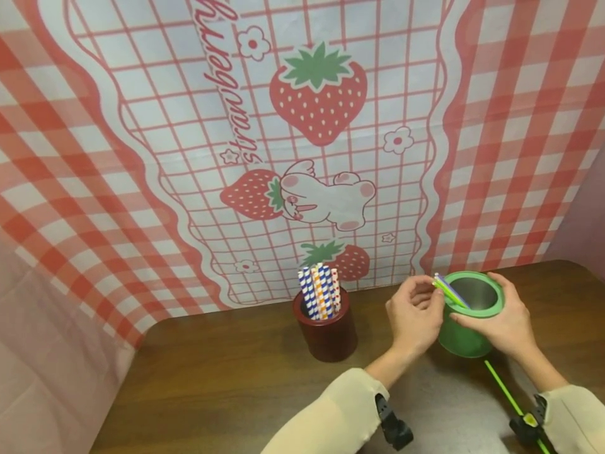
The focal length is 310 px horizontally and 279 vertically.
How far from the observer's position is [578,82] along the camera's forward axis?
414 mm

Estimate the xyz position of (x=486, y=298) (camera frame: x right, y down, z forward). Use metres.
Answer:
(0.310, 0.134, 0.498)

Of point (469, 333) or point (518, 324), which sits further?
point (469, 333)

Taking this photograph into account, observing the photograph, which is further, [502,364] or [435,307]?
[502,364]

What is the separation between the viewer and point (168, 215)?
21.08 inches

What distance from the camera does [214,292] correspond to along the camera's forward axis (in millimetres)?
693

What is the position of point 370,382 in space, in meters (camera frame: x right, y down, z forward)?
(0.081, 0.204, 0.358)

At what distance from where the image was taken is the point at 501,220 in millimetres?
580

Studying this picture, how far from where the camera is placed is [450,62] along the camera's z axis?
376 mm

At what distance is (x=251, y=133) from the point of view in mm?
433

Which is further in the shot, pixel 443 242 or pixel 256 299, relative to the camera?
pixel 256 299

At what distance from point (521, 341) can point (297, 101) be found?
1.573 ft

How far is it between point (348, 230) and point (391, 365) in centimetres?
26.3

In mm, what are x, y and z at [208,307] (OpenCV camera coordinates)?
(-219, 208, 734)

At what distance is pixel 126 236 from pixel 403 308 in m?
0.487

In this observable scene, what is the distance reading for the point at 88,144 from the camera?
0.454 meters

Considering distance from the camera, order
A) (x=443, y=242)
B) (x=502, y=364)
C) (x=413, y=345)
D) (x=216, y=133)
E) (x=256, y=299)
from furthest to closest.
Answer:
(x=256, y=299), (x=443, y=242), (x=502, y=364), (x=216, y=133), (x=413, y=345)

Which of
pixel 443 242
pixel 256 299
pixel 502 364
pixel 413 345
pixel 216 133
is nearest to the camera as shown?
pixel 413 345

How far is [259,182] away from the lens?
495mm

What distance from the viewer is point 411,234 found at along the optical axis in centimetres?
58.2

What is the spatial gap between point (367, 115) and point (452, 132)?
13.8 centimetres

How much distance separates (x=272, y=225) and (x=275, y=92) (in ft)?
0.821

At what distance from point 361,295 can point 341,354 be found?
0.541 feet
